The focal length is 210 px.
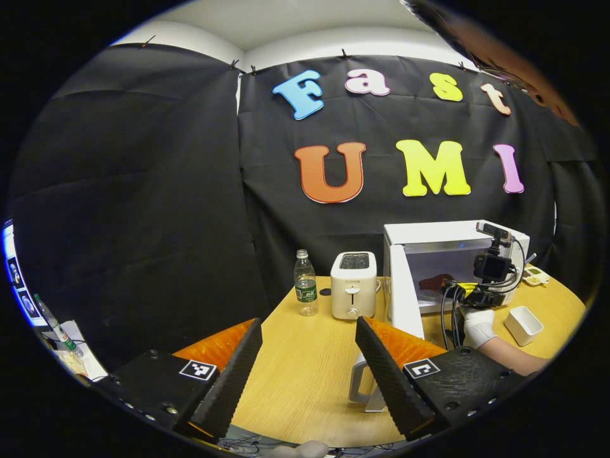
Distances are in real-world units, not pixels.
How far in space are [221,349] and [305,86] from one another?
111.7 cm

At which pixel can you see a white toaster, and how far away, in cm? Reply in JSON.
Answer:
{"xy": [353, 284], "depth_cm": 46.1}

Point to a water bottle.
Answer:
(305,283)

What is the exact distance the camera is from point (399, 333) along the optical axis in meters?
0.105

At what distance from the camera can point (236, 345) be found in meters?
0.096

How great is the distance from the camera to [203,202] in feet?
2.249

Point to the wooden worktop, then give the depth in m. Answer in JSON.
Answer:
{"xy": [302, 369], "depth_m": 0.320}

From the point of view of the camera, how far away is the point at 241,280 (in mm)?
821

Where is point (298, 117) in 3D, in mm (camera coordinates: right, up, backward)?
(-36, 586, -810)

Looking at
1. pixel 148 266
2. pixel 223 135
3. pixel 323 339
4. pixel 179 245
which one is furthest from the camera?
pixel 223 135

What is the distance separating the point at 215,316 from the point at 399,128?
1.218 m

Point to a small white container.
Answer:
[522, 324]

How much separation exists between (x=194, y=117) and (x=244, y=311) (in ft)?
3.150

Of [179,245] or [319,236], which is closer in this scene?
[179,245]

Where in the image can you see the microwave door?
(403,299)

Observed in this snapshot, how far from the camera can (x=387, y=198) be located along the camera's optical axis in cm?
79.9

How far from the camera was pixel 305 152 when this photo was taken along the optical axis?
82.2 centimetres

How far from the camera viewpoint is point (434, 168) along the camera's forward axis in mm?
734

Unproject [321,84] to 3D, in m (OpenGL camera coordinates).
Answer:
(0.071, 0.817, -0.771)

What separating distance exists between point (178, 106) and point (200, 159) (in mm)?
287

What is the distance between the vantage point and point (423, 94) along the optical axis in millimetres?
662

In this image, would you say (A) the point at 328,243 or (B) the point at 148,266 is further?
(A) the point at 328,243
